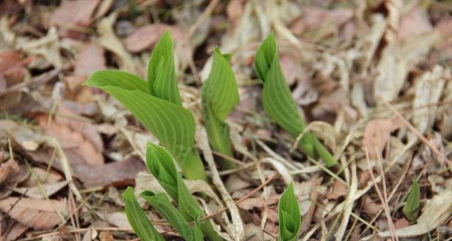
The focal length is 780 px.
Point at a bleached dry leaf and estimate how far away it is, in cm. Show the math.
Location: (400, 64)
Edges: (374, 97), (431, 31)
Apparent size = sqrt((431 - 374)^2 + (97 - 31)^2) = 87 px
Physical size: about 8.2 cm
Depth = focal length * physical size / apparent size = 780 * 8.2 / 87 = 73.5 cm
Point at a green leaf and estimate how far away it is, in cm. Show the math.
Location: (284, 100)
Edges: (258, 50), (328, 165)
Apparent size = sqrt((328 - 258)^2 + (165 - 50)^2) = 135 px
Physical size: about 10.2 cm
Depth = focal length * physical size / apparent size = 780 * 10.2 / 135 = 58.9 cm
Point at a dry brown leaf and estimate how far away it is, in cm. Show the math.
Location: (75, 135)
Edges: (44, 114), (103, 155)
Apparent size = sqrt((103 - 44)^2 + (155 - 114)^2) = 72 px
Physical size: about 6.1 cm
Depth = focal length * physical size / apparent size = 780 * 6.1 / 72 = 66.1 cm
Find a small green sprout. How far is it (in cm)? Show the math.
Location: (157, 105)
Edges: (125, 71), (205, 179)
Apparent size = sqrt((205 - 125)^2 + (179 - 71)^2) = 134 px
Physical size: about 9.4 cm
Depth = focal length * physical size / apparent size = 780 * 9.4 / 134 = 54.7 cm
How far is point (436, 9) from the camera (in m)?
0.794
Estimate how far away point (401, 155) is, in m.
0.635
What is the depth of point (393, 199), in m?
0.605
